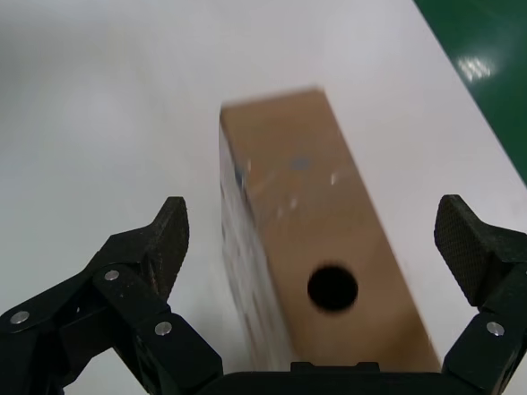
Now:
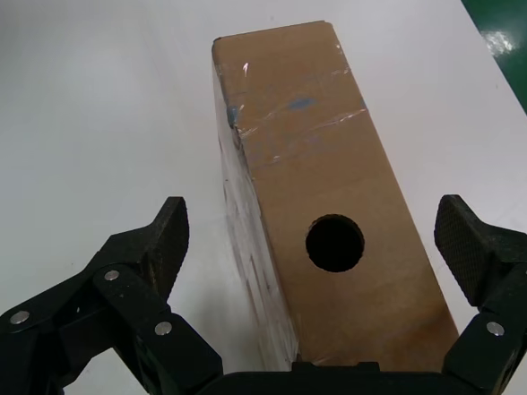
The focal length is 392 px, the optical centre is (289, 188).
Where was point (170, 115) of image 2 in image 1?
[167, 153]
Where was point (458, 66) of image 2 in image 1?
[437, 99]
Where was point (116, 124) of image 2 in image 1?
[116, 163]
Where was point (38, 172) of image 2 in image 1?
[41, 212]
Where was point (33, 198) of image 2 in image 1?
[36, 237]
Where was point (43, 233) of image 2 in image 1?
[46, 271]
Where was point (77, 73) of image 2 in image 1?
[77, 116]
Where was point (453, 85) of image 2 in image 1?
[433, 117]
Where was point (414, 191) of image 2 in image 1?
[400, 219]
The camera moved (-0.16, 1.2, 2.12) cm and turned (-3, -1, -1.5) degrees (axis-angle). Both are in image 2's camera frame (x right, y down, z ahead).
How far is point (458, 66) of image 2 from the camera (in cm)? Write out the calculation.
In image 1: (437, 99)
Lens distortion: small
Corrected for the turn = (437, 99) rotated by (3, 1, 1.5) degrees = (449, 81)
Shift in y = 81 - 66 = 15 px
Pixels from centre = 81 - 188 = -107 px
Depth = (focal length * move down - pixels from centre * move ahead) / shift = (392 * 1.2 - (-107) * 2.12) / 15 = (470.4 - (-226.84)) / 15 = 697.24 / 15 = 46.5 cm
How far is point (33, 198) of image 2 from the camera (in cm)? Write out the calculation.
In image 1: (36, 237)
Lens distortion: small
Corrected for the turn = (36, 237) rotated by (3, 1, 1.5) degrees = (46, 209)
Shift in x = 46 - 33 = 13 px
Pixels from centre = 46 - 289 = -243 px
Depth = (focal length * move right - pixels from centre * move ahead) / shift = (392 * (-0.16) - (-243) * 2.12) / 13 = (-62.72 - (-515.16)) / 13 = 452.44 / 13 = 34.8 cm
